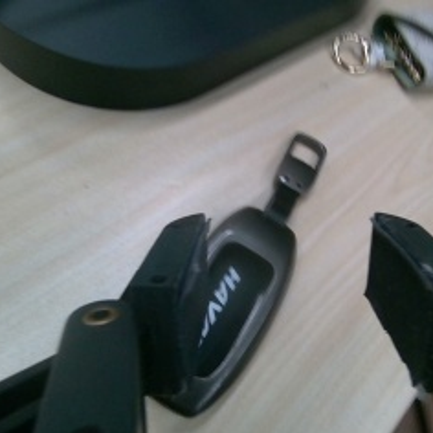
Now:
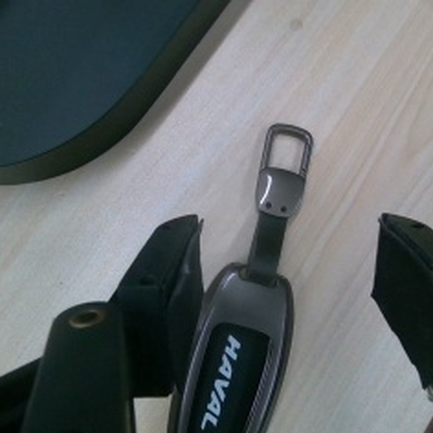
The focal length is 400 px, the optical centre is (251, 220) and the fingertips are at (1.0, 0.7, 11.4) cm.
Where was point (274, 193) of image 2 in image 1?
[292, 172]
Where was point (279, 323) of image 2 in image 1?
[282, 263]
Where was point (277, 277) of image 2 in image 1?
[286, 227]
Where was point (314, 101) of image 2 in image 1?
[329, 133]
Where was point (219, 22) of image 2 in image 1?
[271, 65]
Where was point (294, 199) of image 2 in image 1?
[307, 182]
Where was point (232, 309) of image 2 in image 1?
[243, 236]
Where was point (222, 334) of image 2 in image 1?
[226, 261]
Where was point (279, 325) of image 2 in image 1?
[282, 264]
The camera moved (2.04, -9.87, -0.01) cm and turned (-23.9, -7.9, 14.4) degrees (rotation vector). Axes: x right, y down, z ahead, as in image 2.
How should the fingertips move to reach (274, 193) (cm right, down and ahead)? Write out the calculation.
In image 1: (292, 172)
Lens distortion: small
Without the rotation = (292, 172) rotated by (23.9, 7.9, -14.4) degrees = (321, -39)
Disparity in y = -39 - 193 = -232 px
Pixels from centre = -39 - 220 = -259 px
Depth = (focal length * move down - pixels from centre * move ahead) / disparity = (400 * (-9.87) - (-259) * (-0.01)) / (-232) = (-3948 - 2.59) / (-232) = -3950.59 / (-232) = 17.0 cm
Right of the camera = (x - centre x) * depth / focal length = (274 - 251) * 17.0 / 400 = 1.0 cm
Down from the camera = (y - centre y) * depth / focal length = (193 - 220) * 17.0 / 400 = -1.1 cm
From the fingertips = (right, down, depth) - fingertips = (1.0, -1.1, 17.0) - (1.0, 0.7, 11.4) = (0.0, -1.8, 5.6) cm
If I closed now, would that point be between the fingertips? no
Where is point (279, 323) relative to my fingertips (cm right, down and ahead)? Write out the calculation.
In image 1: (282, 263)
Lens distortion: small
Without the rotation = (282, 263) rotated by (23.9, 7.9, -14.4) degrees = (330, 75)
Disparity in y = 75 - 323 = -248 px
Pixels from centre = 75 - 220 = -145 px
Depth = (focal length * move down - pixels from centre * move ahead) / disparity = (400 * (-9.87) - (-145) * (-0.01)) / (-248) = (-3948 - 1.45) / (-248) = -3949.45 / (-248) = 15.9 cm
Right of the camera = (x - centre x) * depth / focal length = (279 - 251) * 15.9 / 400 = 1.1 cm
Down from the camera = (y - centre y) * depth / focal length = (323 - 220) * 15.9 / 400 = 4.1 cm
From the fingertips = (right, down, depth) - fingertips = (1.1, 4.1, 15.9) - (1.0, 0.7, 11.4) = (0.1, 3.4, 4.5) cm
If I closed now, would that point be between the fingertips? no
